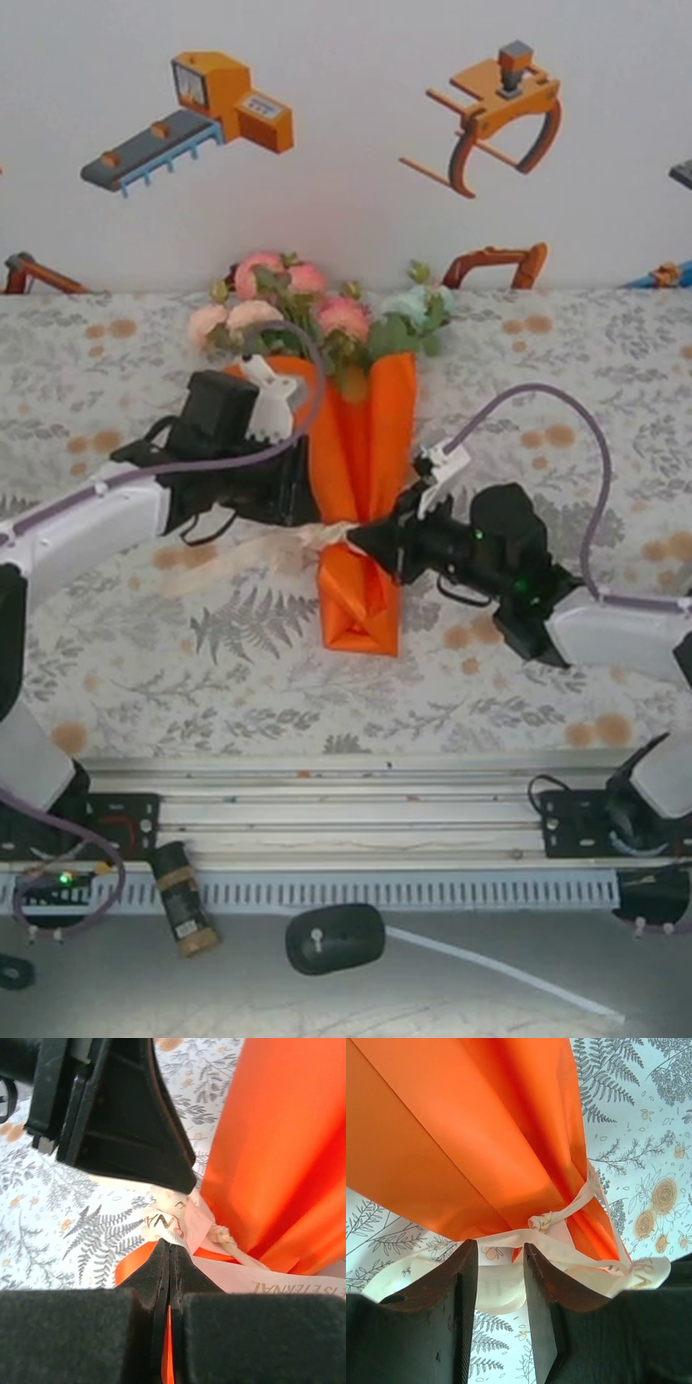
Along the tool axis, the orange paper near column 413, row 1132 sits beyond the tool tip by 1.4 inches.
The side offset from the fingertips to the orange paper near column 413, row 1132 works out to 1.7 inches left.
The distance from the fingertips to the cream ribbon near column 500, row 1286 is 1.4 inches.
